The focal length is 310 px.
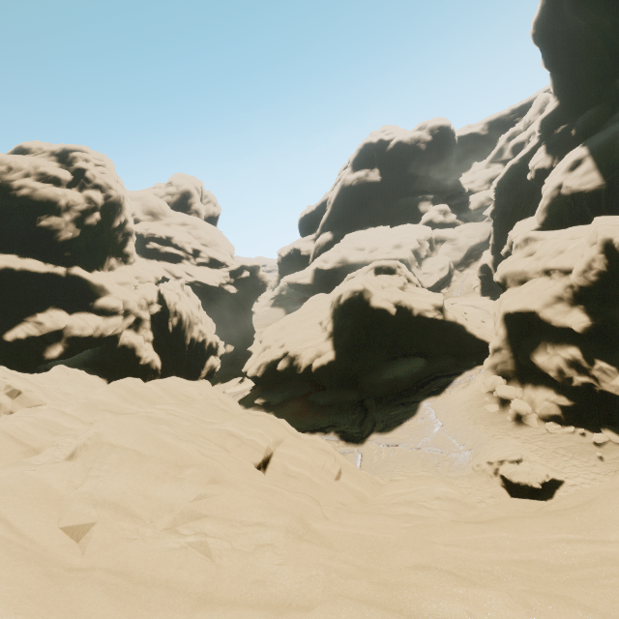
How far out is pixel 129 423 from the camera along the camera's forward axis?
7387mm

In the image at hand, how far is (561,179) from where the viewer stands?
111ft

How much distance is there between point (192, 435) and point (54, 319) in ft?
97.4

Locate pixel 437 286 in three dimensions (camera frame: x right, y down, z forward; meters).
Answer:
(25.90, -4.59, 62.56)

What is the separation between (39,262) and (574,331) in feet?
156

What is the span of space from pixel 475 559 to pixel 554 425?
20.7 metres

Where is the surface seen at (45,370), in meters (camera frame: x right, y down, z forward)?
(-27.14, 6.33, 31.88)

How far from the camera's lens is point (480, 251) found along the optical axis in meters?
70.9

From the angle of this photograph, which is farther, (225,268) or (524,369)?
(225,268)

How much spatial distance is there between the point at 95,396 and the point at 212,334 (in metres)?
36.6

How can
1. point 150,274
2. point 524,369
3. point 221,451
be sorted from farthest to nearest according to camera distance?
point 150,274 → point 524,369 → point 221,451

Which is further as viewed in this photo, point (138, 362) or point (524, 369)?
point (138, 362)

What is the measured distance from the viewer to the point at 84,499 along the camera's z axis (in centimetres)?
536

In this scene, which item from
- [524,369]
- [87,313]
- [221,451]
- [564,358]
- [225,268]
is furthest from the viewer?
[225,268]

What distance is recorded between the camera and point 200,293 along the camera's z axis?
59781 mm

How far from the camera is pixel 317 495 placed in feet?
36.3

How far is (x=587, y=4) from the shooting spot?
3250 centimetres

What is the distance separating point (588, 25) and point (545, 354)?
129 ft

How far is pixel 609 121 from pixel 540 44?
15.3m

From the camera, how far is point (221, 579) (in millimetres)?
3947

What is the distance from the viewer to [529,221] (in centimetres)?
3838

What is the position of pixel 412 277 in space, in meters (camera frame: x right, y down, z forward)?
(12.55, -3.95, 37.72)

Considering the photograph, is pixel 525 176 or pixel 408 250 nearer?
pixel 525 176
